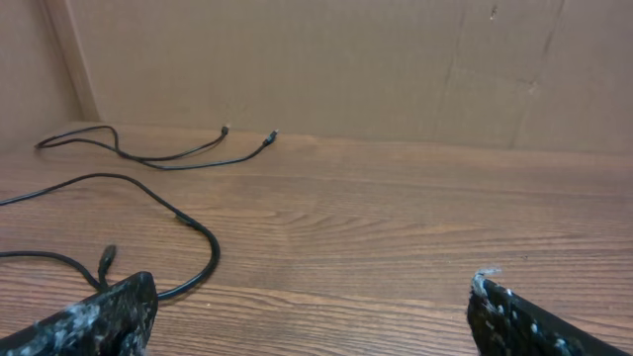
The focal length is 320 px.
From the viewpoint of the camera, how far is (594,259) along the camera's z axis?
347 millimetres

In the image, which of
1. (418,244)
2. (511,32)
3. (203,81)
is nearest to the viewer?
(418,244)

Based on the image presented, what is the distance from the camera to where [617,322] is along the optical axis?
28.0cm

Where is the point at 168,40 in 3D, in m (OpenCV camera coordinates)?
(-0.264, -0.246, 0.564)

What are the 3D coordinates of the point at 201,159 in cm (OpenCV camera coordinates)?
(-19.0, -3.2, 52.4)

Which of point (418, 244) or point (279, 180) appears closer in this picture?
point (418, 244)

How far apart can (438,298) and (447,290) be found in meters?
0.015

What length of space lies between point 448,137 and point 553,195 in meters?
0.201

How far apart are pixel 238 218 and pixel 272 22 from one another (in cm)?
34.1

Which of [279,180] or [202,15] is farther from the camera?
[202,15]

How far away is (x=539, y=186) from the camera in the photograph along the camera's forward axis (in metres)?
0.480

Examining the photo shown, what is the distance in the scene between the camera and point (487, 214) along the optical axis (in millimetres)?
416

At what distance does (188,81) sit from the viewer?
59.7cm

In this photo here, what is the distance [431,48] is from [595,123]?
33.1 cm

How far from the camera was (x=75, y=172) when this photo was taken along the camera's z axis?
1.576ft

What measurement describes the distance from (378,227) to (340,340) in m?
0.156

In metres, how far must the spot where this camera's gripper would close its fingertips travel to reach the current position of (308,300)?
0.213

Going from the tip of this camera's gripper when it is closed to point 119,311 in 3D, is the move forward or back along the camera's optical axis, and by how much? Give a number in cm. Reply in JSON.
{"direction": "back", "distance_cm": 1.8}

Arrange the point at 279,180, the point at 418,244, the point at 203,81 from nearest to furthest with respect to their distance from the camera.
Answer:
the point at 418,244, the point at 279,180, the point at 203,81

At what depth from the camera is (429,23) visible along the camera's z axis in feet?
1.696

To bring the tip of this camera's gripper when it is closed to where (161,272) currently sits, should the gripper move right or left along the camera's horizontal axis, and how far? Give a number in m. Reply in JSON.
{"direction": "left", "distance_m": 0.154}

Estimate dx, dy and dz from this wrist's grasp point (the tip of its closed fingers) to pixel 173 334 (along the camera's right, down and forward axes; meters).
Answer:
(-0.117, 0.093, 0.164)

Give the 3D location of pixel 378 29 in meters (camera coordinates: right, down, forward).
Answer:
(0.100, -0.247, 0.527)

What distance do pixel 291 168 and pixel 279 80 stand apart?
0.180 metres

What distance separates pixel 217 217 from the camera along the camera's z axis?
39.5cm

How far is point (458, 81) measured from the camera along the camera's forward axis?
0.556 meters

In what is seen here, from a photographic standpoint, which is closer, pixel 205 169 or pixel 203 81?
pixel 205 169
